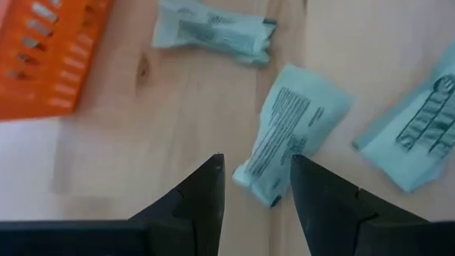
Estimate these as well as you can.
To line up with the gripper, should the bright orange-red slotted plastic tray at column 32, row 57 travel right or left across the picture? right
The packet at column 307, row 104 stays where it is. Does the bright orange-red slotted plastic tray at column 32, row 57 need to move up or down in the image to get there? down
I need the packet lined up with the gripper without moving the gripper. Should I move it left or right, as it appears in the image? left
